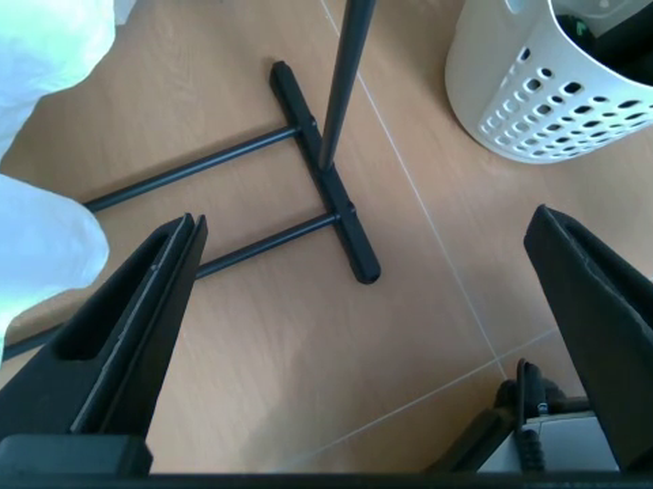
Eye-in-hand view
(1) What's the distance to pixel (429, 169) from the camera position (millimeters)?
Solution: The depth is 786 millimeters.
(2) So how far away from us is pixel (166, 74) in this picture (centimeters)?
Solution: Roughly 77.3 centimeters.
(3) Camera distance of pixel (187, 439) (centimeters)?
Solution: Approximately 68.0 centimeters.
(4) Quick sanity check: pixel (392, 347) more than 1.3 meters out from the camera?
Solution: No
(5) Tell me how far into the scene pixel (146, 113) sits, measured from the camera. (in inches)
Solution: Maybe 29.9 inches.
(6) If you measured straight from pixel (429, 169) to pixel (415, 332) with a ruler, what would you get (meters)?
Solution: Somewhere around 0.285 meters.
